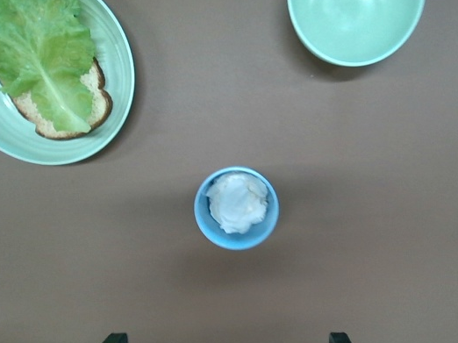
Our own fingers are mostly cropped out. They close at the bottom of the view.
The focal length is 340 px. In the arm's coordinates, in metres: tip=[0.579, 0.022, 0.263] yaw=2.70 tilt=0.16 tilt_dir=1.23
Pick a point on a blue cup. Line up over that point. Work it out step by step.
Blue cup: pixel (235, 240)
Spot straight below the gripper: (238, 221)
Error right in the picture ≈ -0.003 m
Error up in the picture ≈ -0.013 m
Picture right, in the arm's axes = (cos(yaw), sin(yaw)) = (cos(2.70), sin(2.70)) = (-0.904, 0.427)
Picture up, in the arm's axes = (-sin(yaw), cos(yaw)) = (-0.427, -0.904)
Move = error right × picture right + error up × picture up = -0.003 × (-0.904, 0.427) + (-0.013) × (-0.427, -0.904) = (0.008, 0.010) m
New position = tip + move = (0.579, 0.022) + (0.008, 0.010) = (0.587, 0.032) m
Distance to move = √(0.008² + 0.010²) = 0.013 m
Lined up before the move (within 0.02 m)? 0.013 < 0.02, so yes
